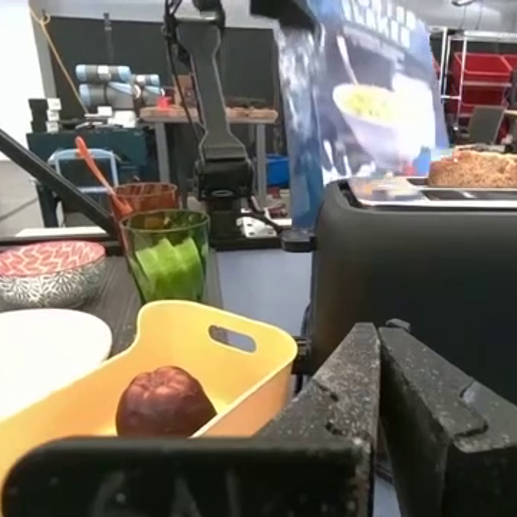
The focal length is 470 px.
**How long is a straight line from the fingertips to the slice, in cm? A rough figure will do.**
27 cm.

